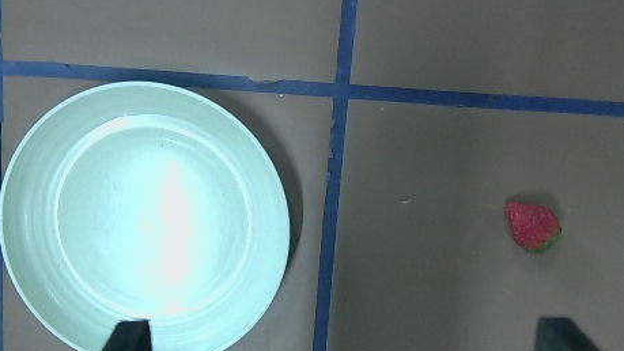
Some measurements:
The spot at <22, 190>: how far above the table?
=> 20 millimeters
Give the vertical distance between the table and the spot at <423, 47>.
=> 0 millimeters
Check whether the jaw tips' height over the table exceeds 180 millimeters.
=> Yes
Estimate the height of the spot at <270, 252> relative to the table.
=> 18 millimeters
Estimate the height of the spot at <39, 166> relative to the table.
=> 17 millimeters
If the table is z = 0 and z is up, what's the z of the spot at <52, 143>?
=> 17 millimeters
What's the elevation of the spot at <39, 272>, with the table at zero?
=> 18 millimeters
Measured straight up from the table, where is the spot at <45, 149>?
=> 17 millimeters
